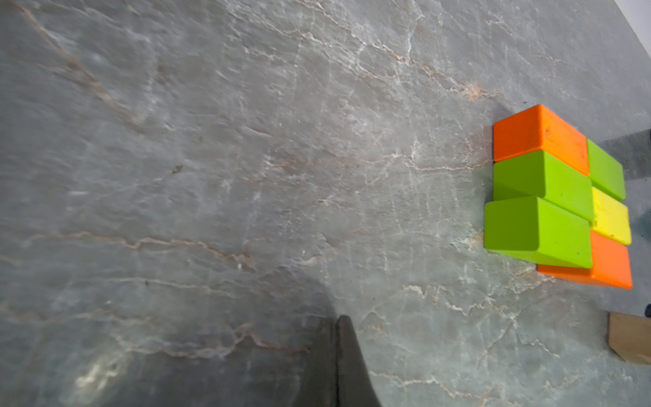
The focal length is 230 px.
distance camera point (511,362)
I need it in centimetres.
The camera is 14.5 cm from point (511,362).
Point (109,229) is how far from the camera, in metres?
The depth is 0.076 m.
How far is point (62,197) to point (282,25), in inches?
4.2 in
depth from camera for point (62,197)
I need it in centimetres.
Its depth is about 7.2 cm.
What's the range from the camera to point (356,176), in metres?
The depth is 0.117 m.
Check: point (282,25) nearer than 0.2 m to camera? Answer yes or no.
Yes
